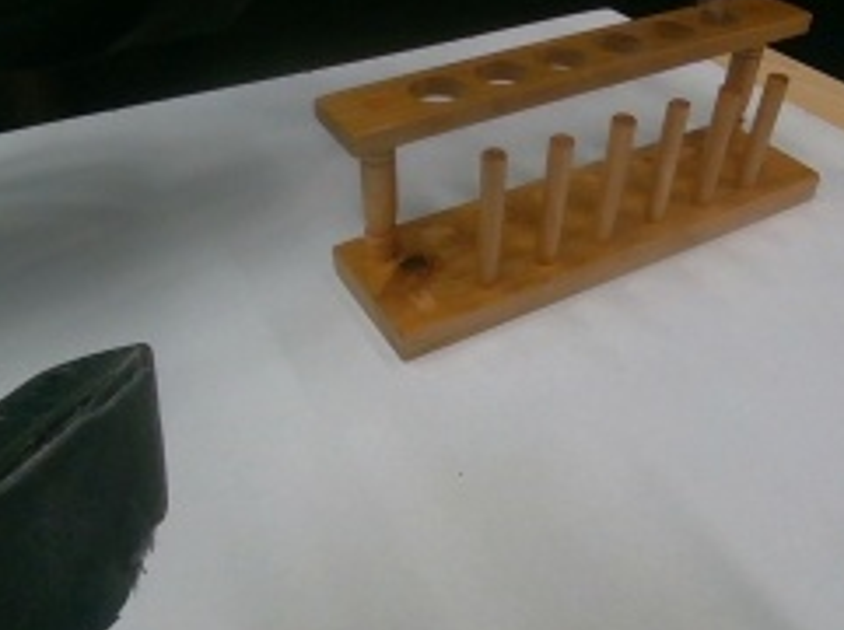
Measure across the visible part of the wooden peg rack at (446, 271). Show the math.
Real size: about 10.4 cm
Edge pixels: (548, 44), (605, 278)
Size in pixels = sqrt((605 - 548)^2 + (278 - 44)^2) = 241 px
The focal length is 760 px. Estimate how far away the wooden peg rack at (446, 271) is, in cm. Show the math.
Depth = focal length * real size / size in pixels = 760 * 10.4 / 241 = 32.8 cm
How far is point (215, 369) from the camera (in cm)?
30.1
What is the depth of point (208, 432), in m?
0.278
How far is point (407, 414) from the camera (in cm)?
28.3
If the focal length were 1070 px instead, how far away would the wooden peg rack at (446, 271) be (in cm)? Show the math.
Depth = focal length * real size / size in pixels = 1070 * 10.4 / 241 = 46.2 cm
